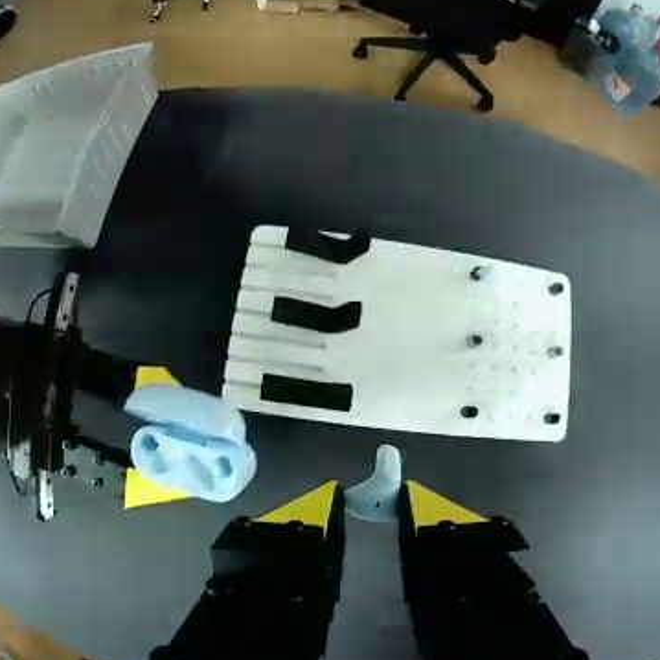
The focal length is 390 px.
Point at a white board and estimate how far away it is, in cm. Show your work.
Location: (416, 368)
Edge pixels: (391, 428), (416, 246)
Apparent size = √((416 − 391)² + (428 − 246)²) = 184 px
Physical size ≈ 15.6 cm
Distance = focal length × physical size ÷ apparent size = 390 × 15.6 ÷ 184 = 33.1 cm
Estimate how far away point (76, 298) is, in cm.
29.3
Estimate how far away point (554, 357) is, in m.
0.329
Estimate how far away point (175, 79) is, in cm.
116.0
